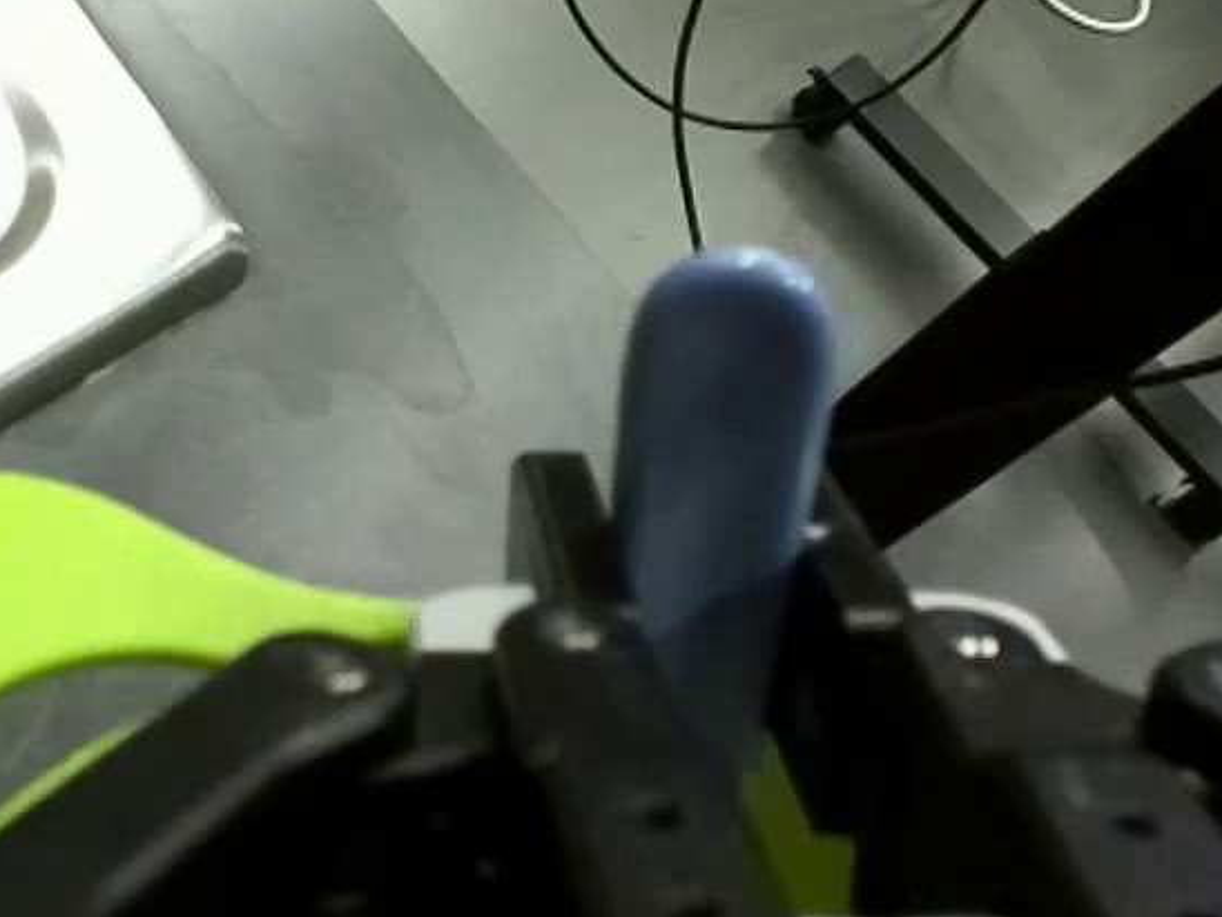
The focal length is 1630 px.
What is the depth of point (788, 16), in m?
1.771
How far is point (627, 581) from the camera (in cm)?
14.5
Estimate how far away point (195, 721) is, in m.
0.114
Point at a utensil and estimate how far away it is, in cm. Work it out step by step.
Position in the image: (728, 380)
Edge pixels: (611, 480), (813, 516)
Span in pixels = sqrt((813 - 611)**2 + (516 - 480)**2) = 205 px
Actual span ~ 1.8 cm
Depth = focal length * actual span / span in pixels = 1630 * 1.8 / 205 = 14.3 cm
